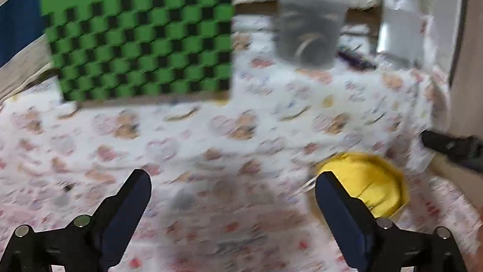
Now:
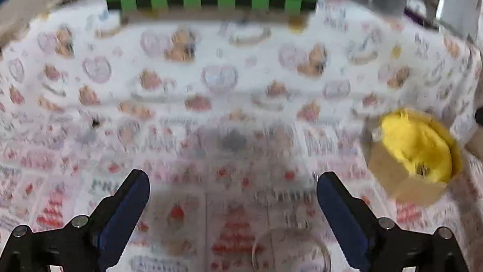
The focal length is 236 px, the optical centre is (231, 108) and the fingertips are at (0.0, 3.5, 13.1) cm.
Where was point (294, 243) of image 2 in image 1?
out of view
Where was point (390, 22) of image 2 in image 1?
[318, 75]
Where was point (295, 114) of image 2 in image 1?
[236, 171]
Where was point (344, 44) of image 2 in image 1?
[271, 107]
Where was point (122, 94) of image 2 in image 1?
[86, 164]
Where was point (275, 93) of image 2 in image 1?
[213, 157]
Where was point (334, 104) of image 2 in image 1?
[273, 157]
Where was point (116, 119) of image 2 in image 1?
[84, 185]
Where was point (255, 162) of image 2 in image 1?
[200, 218]
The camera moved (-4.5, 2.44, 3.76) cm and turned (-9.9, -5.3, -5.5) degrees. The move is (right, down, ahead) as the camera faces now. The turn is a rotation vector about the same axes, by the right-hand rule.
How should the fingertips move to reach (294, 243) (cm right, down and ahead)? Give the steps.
In image 1: out of view, so can't triangulate
Depth ≈ 16.5 cm
Right of the camera ≈ 5.1 cm
Down from the camera ≈ 11.0 cm
Offset = (right, down, depth) - fingertips = (5.1, 11.0, 16.5) - (0.0, 3.5, 13.1) = (5.1, 7.5, 3.4) cm
Between the fingers? no
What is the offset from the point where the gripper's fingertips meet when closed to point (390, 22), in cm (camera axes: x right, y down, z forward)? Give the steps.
In image 1: (318, 75)
Lens distortion: too large to triangulate
Depth ≈ 20.2 cm
Right of the camera ≈ 17.4 cm
Down from the camera ≈ -9.4 cm
Offset = (right, down, depth) - fingertips = (17.4, -9.4, 20.2) - (0.0, 3.5, 13.1) = (17.4, -12.9, 7.1) cm
Between the fingers? no
